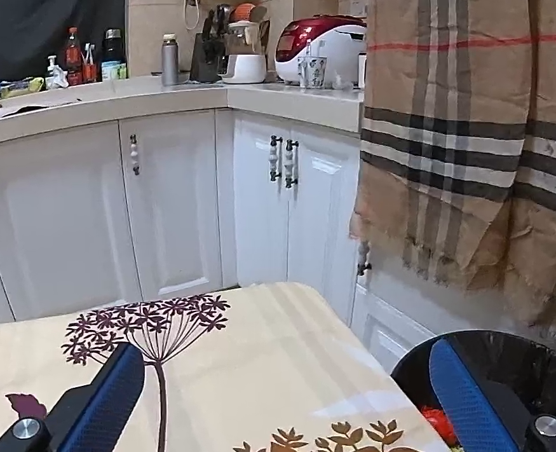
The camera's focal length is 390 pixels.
checking depth order, the spot at pixel (223,312) or the spot at pixel (185,100) nearer the camera?
1: the spot at pixel (185,100)
2: the spot at pixel (223,312)
-> 2
I need to know which of the spot at pixel (33,333) and the spot at pixel (475,355) is farther from the camera.
1: the spot at pixel (475,355)
2: the spot at pixel (33,333)
-> 1
How much is the distance from the spot at pixel (185,100) to the spot at pixel (33,333)?
1: 44.3 centimetres
2: 168.2 centimetres
3: 86.3 centimetres
4: 327.6 centimetres
-> 3
Is the spot at pixel (222,220) more distant from the camera than 300 centimetres?
1: No
2: Yes
-> 1
the depth at the spot at pixel (152,26)?
1: 141.2 centimetres
2: 234.4 centimetres
3: 645.3 centimetres
4: 388.9 centimetres
-> 1
